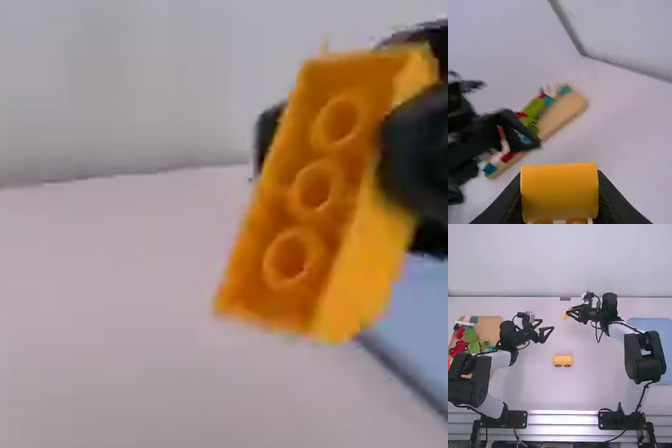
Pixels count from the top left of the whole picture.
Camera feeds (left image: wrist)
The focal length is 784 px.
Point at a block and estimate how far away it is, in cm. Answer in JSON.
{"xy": [313, 204], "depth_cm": 16.5}
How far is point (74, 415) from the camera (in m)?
0.385
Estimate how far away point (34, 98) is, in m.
0.511
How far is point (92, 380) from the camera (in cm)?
41.1
